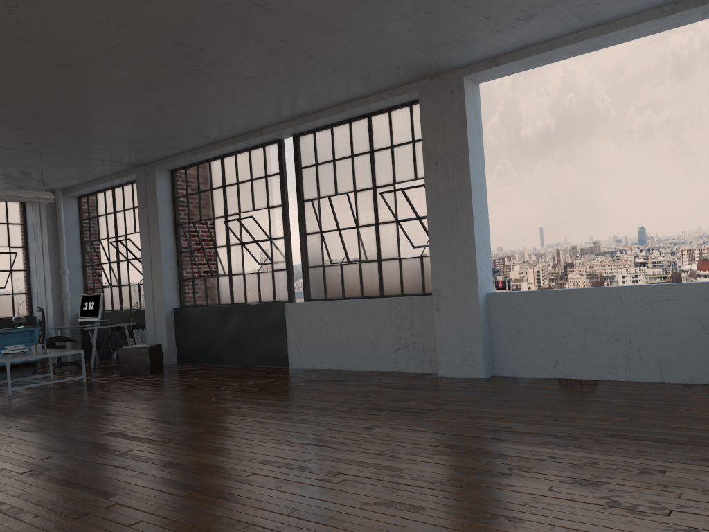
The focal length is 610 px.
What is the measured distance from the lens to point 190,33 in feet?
16.8

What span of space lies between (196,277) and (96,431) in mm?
5470

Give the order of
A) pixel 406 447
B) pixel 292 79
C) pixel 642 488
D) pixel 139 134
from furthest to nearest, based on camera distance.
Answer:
pixel 139 134
pixel 292 79
pixel 406 447
pixel 642 488

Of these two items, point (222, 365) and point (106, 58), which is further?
point (222, 365)

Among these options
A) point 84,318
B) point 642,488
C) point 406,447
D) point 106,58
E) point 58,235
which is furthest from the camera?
point 58,235

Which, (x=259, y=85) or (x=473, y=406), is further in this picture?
(x=259, y=85)

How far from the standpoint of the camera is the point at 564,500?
9.42 feet

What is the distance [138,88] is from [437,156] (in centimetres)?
323

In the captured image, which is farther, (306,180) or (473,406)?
(306,180)

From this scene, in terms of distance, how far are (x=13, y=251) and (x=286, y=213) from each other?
652 centimetres

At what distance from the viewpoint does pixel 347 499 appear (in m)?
3.09

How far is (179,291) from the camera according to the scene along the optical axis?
1010cm

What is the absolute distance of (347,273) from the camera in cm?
792

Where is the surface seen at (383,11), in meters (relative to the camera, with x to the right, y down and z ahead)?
(0.24, -2.20, 4.96)

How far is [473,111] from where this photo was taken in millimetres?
6575

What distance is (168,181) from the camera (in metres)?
10.1

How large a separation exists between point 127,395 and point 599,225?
28102 mm

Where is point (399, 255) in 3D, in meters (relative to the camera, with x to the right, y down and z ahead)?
(0.54, -0.34, 7.40)

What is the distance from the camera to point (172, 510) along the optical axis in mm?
3102

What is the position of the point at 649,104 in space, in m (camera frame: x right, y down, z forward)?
(13.41, -8.12, 27.88)

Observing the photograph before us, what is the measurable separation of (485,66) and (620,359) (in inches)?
125

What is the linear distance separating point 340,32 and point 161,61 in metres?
1.71

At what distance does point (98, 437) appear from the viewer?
491 centimetres
